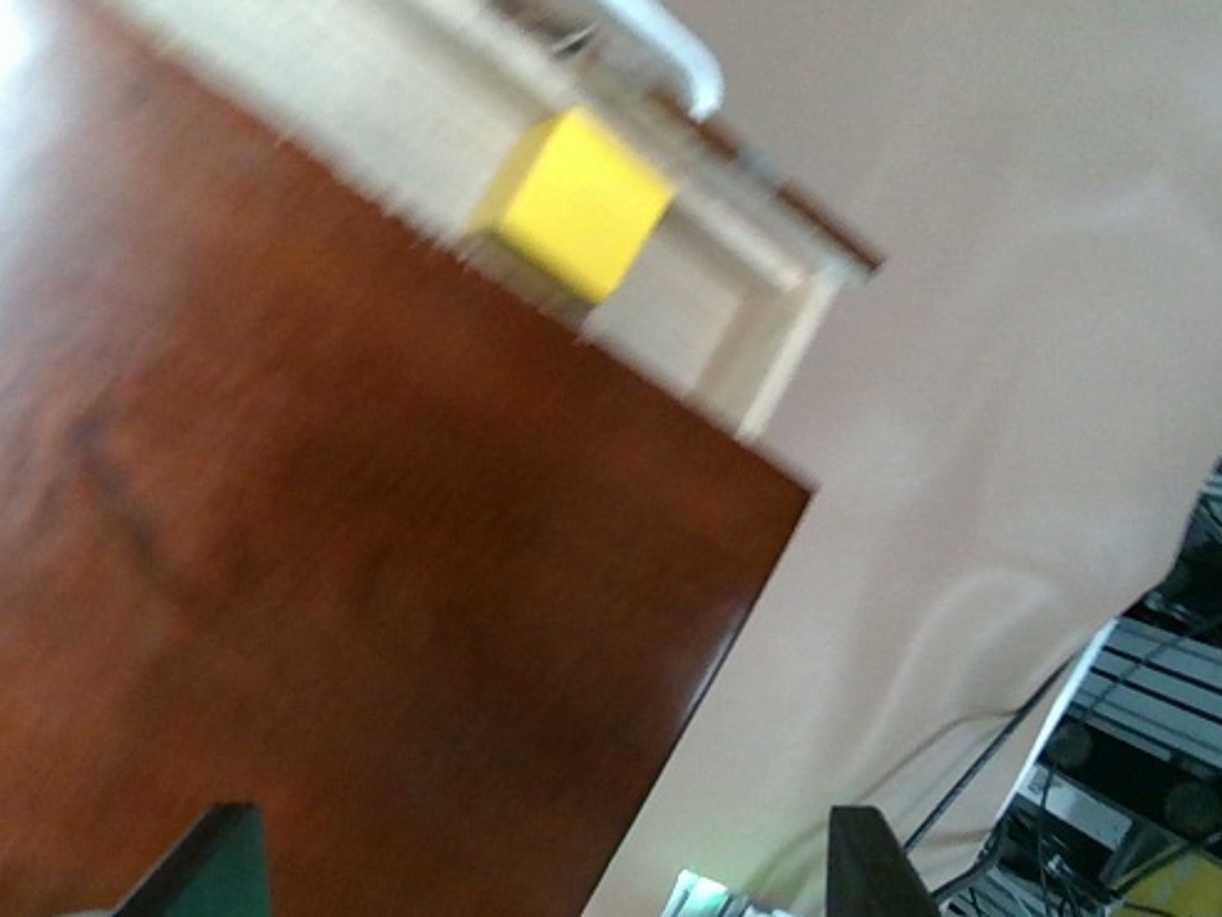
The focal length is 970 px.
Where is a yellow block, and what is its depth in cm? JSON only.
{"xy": [577, 202], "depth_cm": 38.9}
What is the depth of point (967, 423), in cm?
66.6
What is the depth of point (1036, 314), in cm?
67.1
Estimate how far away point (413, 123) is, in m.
0.476
